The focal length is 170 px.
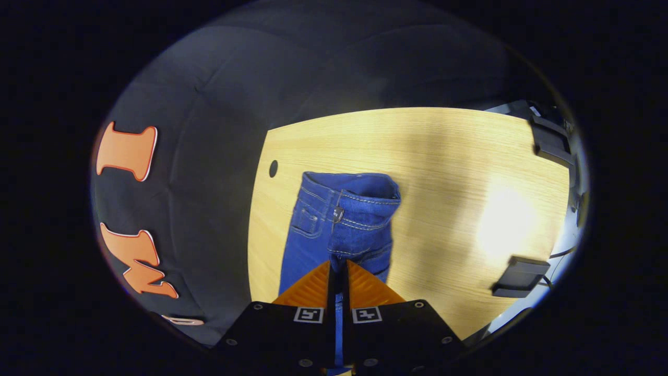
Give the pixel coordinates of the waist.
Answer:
(355,190)

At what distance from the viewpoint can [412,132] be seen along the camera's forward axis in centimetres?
19.6

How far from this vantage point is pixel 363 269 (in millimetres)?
120

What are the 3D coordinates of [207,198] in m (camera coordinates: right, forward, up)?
(-0.390, 0.402, -0.022)

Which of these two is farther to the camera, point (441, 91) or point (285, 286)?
point (441, 91)

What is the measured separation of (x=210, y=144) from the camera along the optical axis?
380mm

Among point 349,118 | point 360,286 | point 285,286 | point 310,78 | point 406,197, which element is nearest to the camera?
point 360,286

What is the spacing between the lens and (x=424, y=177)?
182mm

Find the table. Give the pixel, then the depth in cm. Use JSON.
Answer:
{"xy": [443, 172], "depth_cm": 16.5}

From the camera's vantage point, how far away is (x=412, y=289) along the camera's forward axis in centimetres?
16.6

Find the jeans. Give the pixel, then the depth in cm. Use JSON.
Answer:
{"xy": [323, 229], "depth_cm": 27.7}

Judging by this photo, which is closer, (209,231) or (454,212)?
(454,212)

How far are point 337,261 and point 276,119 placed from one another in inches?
23.07

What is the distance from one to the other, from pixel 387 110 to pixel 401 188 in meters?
0.143

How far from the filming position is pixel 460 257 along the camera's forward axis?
0.136 meters

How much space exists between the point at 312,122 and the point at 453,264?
40.4cm

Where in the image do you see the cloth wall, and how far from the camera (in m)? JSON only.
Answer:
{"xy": [208, 130], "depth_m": 0.361}

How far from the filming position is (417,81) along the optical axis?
0.492m

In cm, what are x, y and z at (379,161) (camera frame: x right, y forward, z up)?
(6.4, 23.0, 5.0)

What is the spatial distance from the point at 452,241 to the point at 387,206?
92mm

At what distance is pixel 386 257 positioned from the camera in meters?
0.189
